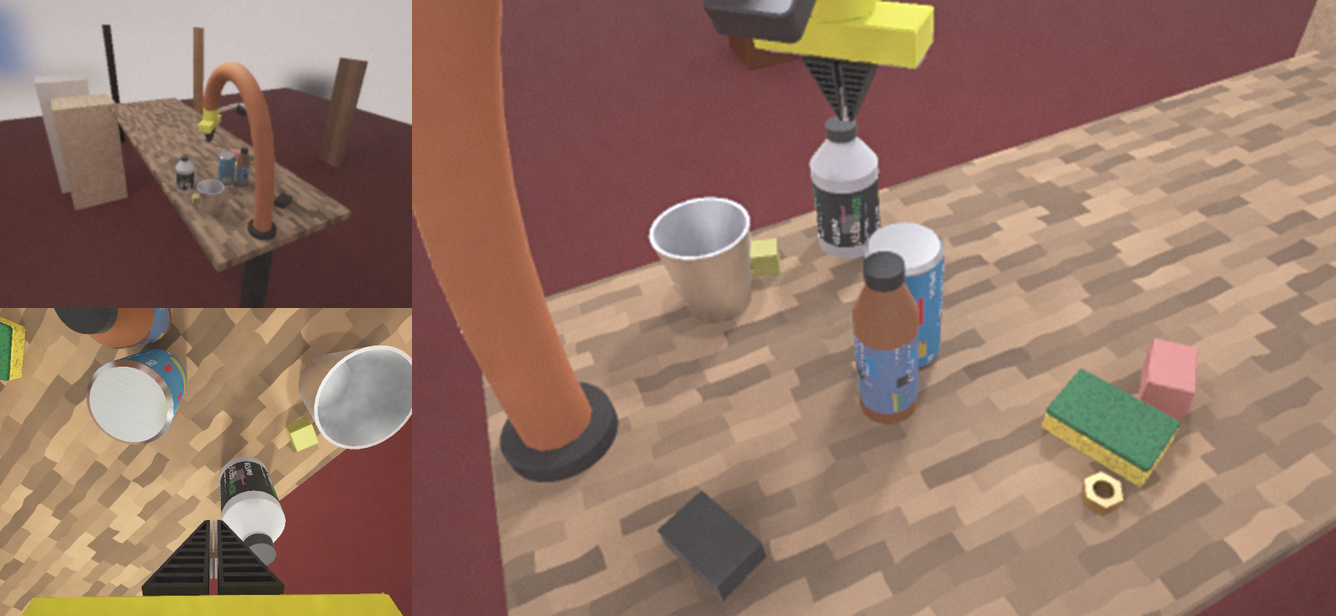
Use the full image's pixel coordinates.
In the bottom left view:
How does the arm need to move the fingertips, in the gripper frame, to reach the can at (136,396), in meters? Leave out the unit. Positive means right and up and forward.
[-0.06, 0.06, 0.07]

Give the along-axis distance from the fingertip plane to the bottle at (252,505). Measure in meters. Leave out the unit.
0.09

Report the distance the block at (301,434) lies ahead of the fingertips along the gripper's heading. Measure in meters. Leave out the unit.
0.17

